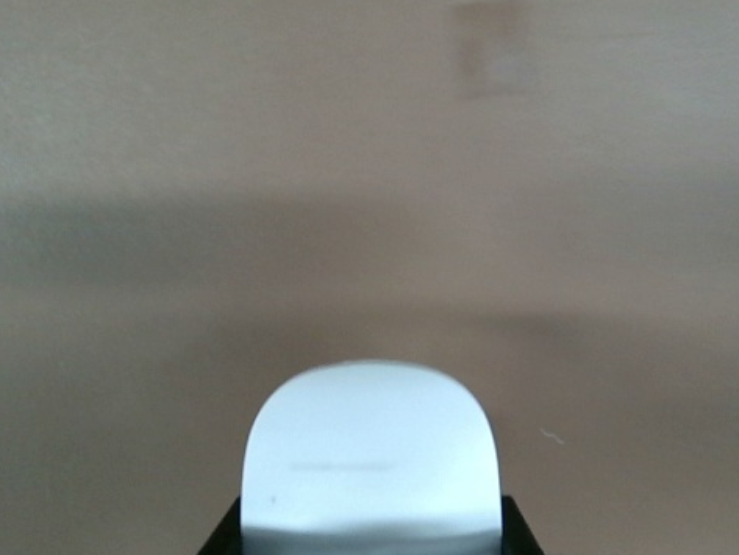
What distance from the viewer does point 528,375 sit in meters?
0.210

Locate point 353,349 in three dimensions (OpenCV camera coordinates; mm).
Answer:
(-5, 25, 213)

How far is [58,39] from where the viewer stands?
201mm

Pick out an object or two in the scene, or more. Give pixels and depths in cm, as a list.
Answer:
- mouse (375,504): 13.8 cm

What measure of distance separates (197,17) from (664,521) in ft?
0.787

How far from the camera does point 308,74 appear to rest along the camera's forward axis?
197 millimetres

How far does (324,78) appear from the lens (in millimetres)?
197

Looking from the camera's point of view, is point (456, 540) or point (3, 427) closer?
point (456, 540)

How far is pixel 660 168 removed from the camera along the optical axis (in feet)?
0.634

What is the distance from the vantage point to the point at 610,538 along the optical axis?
0.719 feet

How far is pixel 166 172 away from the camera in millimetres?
207

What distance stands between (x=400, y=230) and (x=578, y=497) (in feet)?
0.391

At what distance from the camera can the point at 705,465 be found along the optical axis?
0.211m

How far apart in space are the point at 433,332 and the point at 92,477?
0.453 feet

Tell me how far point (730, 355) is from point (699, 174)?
65mm

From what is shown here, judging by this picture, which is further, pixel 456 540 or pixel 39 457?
pixel 39 457

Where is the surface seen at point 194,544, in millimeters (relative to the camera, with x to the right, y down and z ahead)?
(-66, 102, 233)

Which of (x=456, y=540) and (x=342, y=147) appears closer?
(x=456, y=540)
